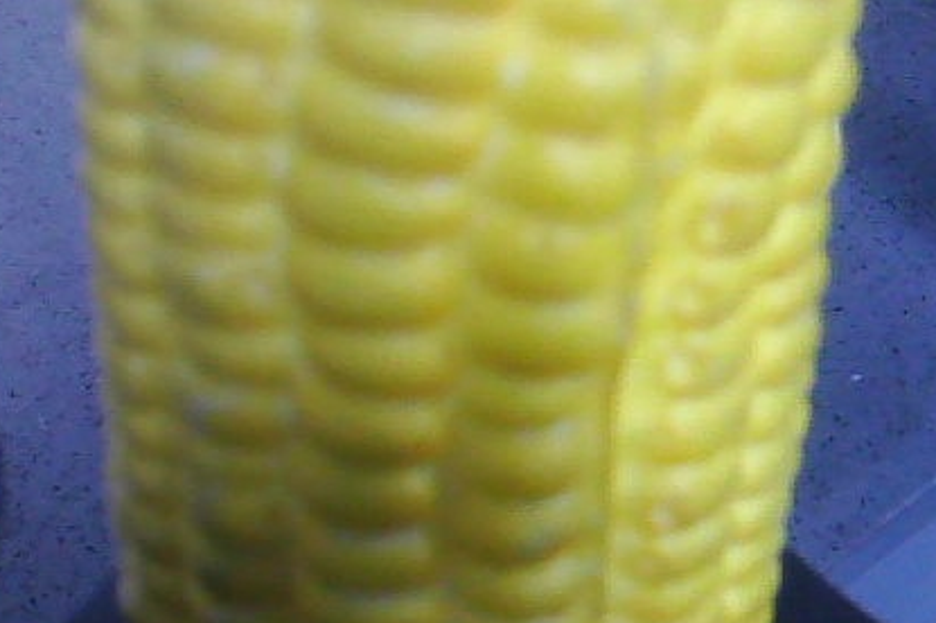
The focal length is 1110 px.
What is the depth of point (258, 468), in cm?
6.9
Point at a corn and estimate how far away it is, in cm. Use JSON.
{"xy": [468, 73], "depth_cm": 5.9}
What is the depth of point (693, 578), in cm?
7.5
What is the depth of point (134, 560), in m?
0.079
